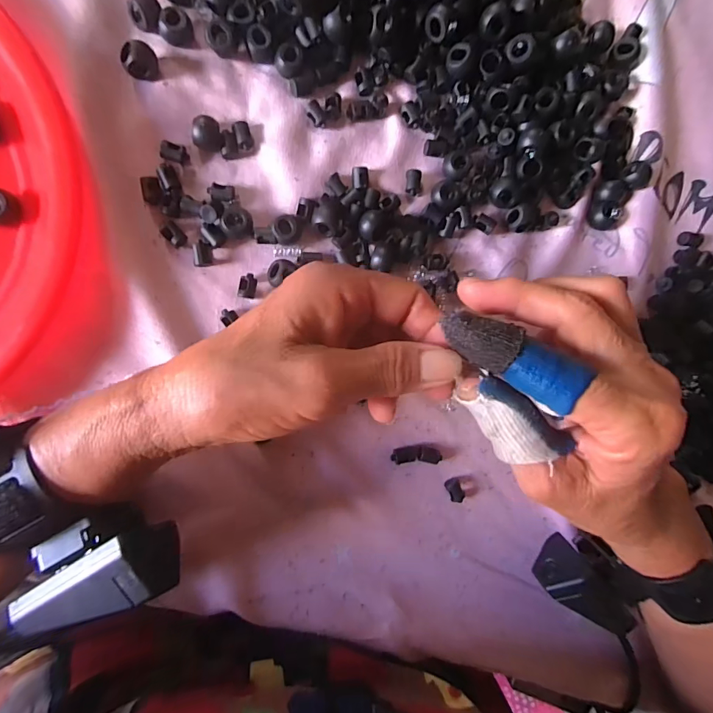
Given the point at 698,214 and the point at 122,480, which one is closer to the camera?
the point at 122,480

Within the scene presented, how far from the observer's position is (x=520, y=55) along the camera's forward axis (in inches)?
9.60

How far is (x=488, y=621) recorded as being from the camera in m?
0.278

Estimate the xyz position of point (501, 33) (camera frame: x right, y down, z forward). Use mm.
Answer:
(85, -188, 245)

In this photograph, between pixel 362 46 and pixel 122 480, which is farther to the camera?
pixel 362 46

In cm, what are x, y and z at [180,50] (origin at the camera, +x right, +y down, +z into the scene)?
(-10.0, -17.3, 23.7)

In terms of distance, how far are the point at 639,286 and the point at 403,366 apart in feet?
0.666

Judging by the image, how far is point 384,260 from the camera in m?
0.251

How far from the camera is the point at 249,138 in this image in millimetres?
243

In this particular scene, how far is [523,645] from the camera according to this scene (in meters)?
0.285

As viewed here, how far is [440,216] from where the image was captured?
0.843ft

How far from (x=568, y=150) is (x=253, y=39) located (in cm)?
19.8

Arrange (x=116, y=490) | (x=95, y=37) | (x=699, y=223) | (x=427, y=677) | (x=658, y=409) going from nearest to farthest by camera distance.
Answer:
1. (x=658, y=409)
2. (x=116, y=490)
3. (x=95, y=37)
4. (x=427, y=677)
5. (x=699, y=223)

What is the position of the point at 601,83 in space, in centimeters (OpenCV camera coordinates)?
(15.7, -17.5, 26.8)

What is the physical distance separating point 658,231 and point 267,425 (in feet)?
0.964

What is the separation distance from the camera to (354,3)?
23.6 cm

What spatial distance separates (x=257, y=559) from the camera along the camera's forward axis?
251 millimetres

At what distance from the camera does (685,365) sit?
27.9 centimetres

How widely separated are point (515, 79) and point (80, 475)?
1.015 feet

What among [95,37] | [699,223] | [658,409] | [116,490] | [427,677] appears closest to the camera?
[658,409]

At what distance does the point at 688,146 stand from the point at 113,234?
0.375 meters

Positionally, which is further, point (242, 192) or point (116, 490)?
point (242, 192)

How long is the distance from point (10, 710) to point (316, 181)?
349 mm
